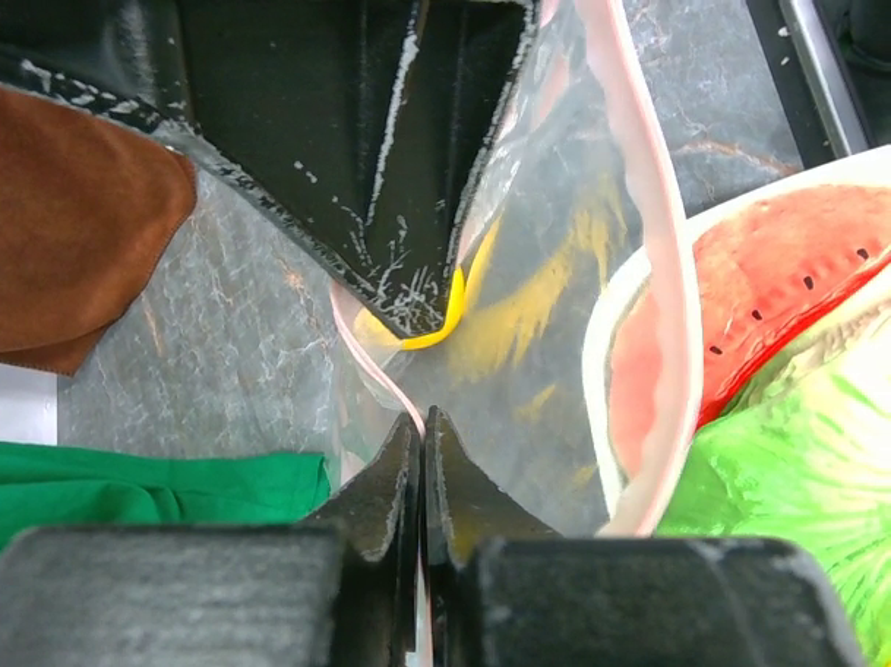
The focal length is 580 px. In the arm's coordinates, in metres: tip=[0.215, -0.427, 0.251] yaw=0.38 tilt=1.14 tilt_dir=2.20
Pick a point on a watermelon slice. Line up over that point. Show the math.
Watermelon slice: at (779, 264)
Spot straight below the gripper: (609, 448)
Offset right in the image ≈ 0.093 m
Offset up in the image ≈ 0.068 m
Image right, in the arm's axes = (cos(yaw), sin(yaw)) = (cos(0.38), sin(0.38)) = (0.929, 0.371)
Image up, in the arm's axes = (-sin(yaw), cos(yaw)) = (-0.371, 0.929)
Move = offset right · image right + offset up · image up = 0.093 · (0.929, 0.371) + 0.068 · (-0.371, 0.929) = (0.061, 0.098) m
Goal = tip + move = (0.215, -0.427) + (0.061, 0.098) = (0.276, -0.329) m
Distance to move = √(0.061² + 0.098²) = 0.115 m
Already lined up (within 0.02 m)? 0.115 ≥ 0.02, so no
